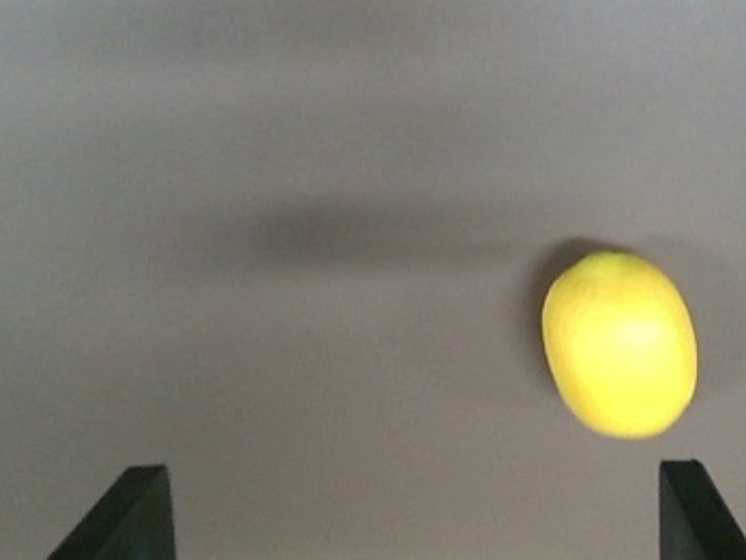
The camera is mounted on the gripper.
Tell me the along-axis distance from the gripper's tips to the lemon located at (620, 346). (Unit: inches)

5.9 inches.

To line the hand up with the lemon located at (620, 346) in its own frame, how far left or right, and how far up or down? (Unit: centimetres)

Right by 6.9 centimetres / down by 2.5 centimetres.

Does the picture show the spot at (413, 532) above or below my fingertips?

Below.

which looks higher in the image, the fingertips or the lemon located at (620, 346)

The lemon located at (620, 346).

